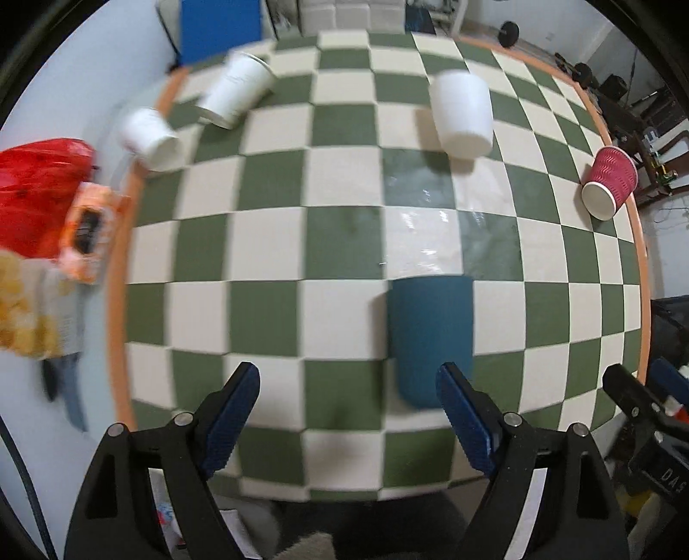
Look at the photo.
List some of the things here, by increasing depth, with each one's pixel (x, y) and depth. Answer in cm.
- white cup: [460, 103], 20.7 cm
- white cup: [245, 78], 22.2 cm

